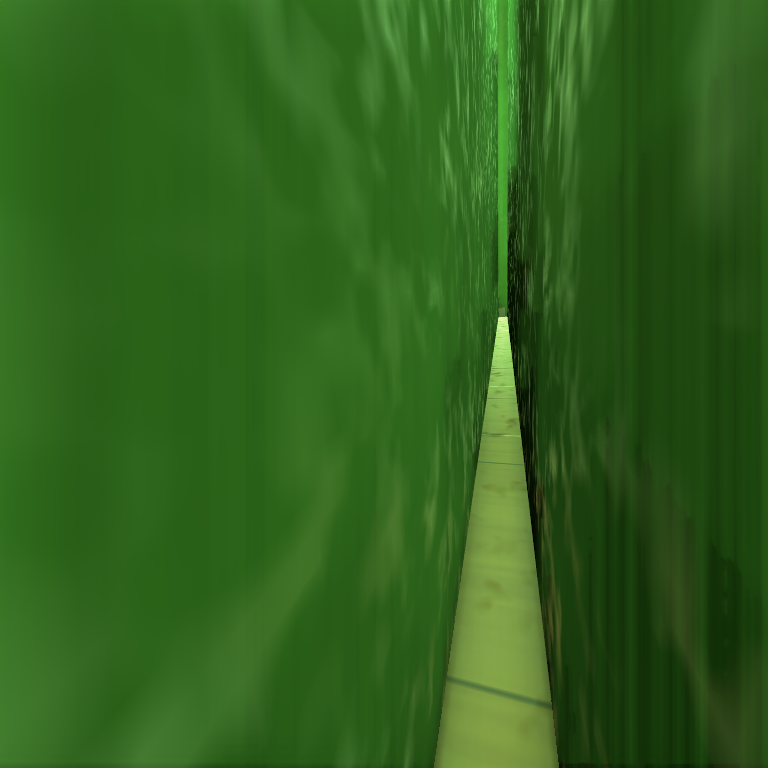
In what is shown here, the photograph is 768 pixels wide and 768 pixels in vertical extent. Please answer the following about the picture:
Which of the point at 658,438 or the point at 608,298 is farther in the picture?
the point at 608,298

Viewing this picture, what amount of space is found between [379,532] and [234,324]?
0.102 m

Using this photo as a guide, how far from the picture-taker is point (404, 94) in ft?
0.557

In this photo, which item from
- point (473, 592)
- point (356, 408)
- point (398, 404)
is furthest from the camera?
point (473, 592)

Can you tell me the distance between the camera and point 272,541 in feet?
0.238

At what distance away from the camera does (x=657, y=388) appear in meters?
0.084

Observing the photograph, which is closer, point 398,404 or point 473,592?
point 398,404

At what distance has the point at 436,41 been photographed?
0.251 meters

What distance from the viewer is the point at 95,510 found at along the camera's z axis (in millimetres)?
41

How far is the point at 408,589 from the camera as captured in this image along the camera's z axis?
0.578 ft

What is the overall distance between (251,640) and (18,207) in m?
0.074

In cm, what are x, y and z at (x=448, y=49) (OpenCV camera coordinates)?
(5.6, -29.1, 30.6)

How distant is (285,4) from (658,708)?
18.2cm

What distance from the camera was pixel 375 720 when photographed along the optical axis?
0.429ft

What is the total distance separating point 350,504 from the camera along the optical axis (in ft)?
0.359

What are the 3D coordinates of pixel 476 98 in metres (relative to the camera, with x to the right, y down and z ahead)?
(0.165, -0.508, 0.625)

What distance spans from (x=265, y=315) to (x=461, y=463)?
1.187 feet

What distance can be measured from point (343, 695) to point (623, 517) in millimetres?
100

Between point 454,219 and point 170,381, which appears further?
point 454,219

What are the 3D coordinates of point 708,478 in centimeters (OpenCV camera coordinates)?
(5.8, 1.7, 6.3)

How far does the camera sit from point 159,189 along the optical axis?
4.9 cm

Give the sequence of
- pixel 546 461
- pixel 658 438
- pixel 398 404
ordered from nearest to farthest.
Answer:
pixel 658 438
pixel 398 404
pixel 546 461
